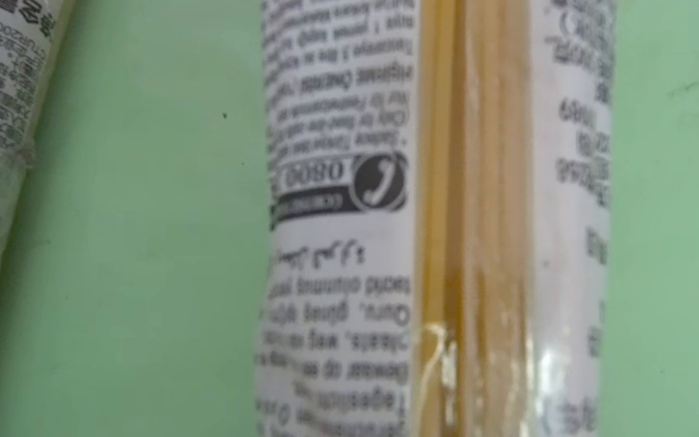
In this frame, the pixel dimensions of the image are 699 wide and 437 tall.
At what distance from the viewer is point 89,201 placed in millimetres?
171

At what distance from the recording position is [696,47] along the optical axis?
0.163m

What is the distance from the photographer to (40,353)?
0.511 feet

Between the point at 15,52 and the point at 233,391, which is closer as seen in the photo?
the point at 233,391

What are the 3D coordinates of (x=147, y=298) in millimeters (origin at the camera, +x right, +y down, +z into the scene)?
(-53, 20, 157)

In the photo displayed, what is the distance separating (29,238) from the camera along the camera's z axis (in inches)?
6.65

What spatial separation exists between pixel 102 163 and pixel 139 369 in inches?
2.39

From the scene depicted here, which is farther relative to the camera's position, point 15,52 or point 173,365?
point 15,52

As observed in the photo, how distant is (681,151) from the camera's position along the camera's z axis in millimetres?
150

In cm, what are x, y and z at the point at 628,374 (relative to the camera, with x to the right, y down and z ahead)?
(7.2, 3.8, 12.9)

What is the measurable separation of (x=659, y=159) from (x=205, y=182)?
5.34 inches

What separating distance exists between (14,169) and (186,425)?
0.082 m

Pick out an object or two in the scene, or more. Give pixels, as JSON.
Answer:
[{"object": "held bag", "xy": [437, 122]}]

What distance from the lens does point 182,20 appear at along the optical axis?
19.5cm

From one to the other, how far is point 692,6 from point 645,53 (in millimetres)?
27

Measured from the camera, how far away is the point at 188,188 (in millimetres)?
169

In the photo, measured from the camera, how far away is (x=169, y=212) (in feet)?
0.546
